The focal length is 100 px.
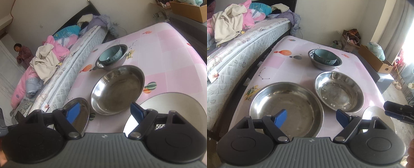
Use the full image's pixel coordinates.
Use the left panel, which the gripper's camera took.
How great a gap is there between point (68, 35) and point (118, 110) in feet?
5.304

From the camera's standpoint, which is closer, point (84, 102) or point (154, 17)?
point (84, 102)

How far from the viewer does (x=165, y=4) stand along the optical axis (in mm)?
994

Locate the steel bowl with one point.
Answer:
[117,64]

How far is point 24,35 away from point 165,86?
3.681 meters

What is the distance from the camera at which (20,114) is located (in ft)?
1.897

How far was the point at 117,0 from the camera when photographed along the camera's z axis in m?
1.383

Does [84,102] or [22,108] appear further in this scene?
[22,108]

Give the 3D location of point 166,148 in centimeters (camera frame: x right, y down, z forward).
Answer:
(3.3, 3.5, 4.0)

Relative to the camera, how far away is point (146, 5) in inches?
51.26

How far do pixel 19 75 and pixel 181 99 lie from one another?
3.095 m

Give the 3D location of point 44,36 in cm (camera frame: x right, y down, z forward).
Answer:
(-159.1, -123.2, 227.8)

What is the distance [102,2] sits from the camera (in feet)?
4.814

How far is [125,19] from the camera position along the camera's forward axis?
162.0 centimetres

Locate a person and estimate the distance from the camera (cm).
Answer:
(22, 54), 182.6 cm

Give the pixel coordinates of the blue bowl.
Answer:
(110, 55)

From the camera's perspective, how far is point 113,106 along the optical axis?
0.342m

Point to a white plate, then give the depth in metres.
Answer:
(173, 106), 0.217 metres

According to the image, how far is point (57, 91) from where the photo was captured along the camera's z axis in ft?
2.585

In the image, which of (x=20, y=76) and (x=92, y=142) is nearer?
(x=92, y=142)

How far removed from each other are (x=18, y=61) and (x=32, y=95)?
179.7cm
